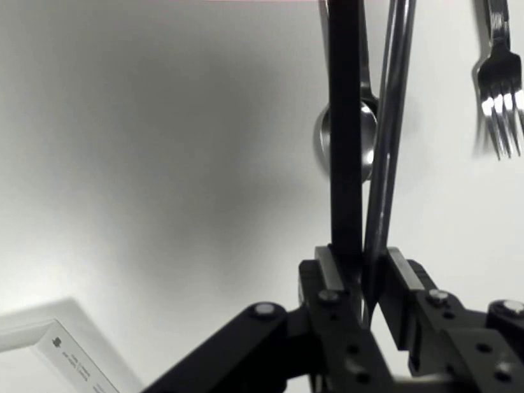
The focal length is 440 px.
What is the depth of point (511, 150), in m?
0.307
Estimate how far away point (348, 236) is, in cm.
16.4
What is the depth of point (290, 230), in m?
0.378
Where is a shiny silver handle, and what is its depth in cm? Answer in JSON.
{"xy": [497, 18], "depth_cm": 26.5}
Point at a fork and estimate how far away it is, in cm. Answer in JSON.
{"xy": [500, 90], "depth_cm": 28.8}
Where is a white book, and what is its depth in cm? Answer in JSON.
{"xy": [33, 390], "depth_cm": 50.3}
